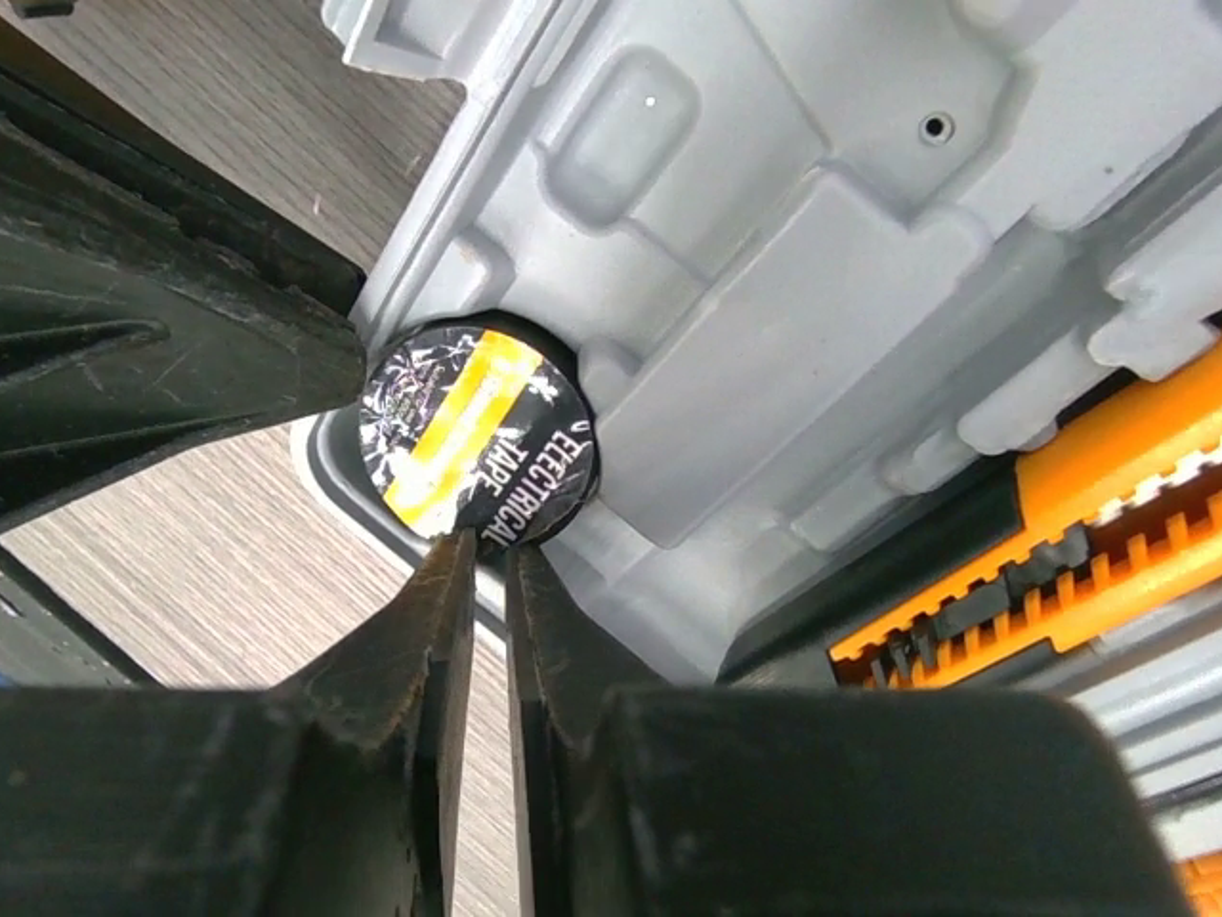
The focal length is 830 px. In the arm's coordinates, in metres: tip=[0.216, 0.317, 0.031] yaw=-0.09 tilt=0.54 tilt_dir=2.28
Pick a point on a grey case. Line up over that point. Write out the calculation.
Grey case: at (835, 230)
Going straight down, the gripper lands at: (485, 553)
Error right in the picture ≈ 0.047 m
Error up in the picture ≈ 0.064 m
Picture right, in the arm's axes = (cos(yaw), sin(yaw)) = (cos(-0.09), sin(-0.09)) = (0.996, -0.090)
Picture up, in the arm's axes = (-sin(yaw), cos(yaw)) = (0.090, 0.996)
Move = error right * picture right + error up * picture up = 0.047 * (0.996, -0.090) + 0.064 * (0.090, 0.996) = (0.053, 0.060) m
New position = tip + move = (0.216, 0.317) + (0.053, 0.060) = (0.269, 0.377) m
Distance to move = sqrt(0.053^2 + 0.060^2) = 0.080 m
Lined up already (within 0.02 m)? 0.080 >= 0.02, so no
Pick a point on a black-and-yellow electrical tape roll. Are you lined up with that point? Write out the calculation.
Black-and-yellow electrical tape roll: at (482, 430)
Going straight down, the gripper lands at: (485, 553)
Error right in the picture ≈ 0.002 m
Error up in the picture ≈ 0.027 m
Picture right, in the arm's axes = (cos(yaw), sin(yaw)) = (cos(-0.09), sin(-0.09)) = (0.996, -0.090)
Picture up, in the arm's axes = (-sin(yaw), cos(yaw)) = (0.090, 0.996)
Move = error right * picture right + error up * picture up = 0.002 * (0.996, -0.090) + 0.027 * (0.090, 0.996) = (0.004, 0.027) m
New position = tip + move = (0.216, 0.317) + (0.004, 0.027) = (0.220, 0.344) m
Distance to move = sqrt(0.004^2 + 0.027^2) = 0.027 m
Lined up (within 0.02 m)? 0.027 >= 0.02, so no
